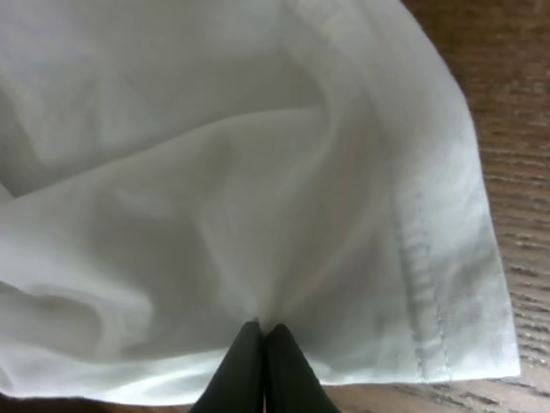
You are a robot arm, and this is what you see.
offset fingertips→the cloth near (187, 207), gripper frame, all three axes
Measure in centimetres.

2.1 cm left / 2.8 cm up / 2.1 cm forward.

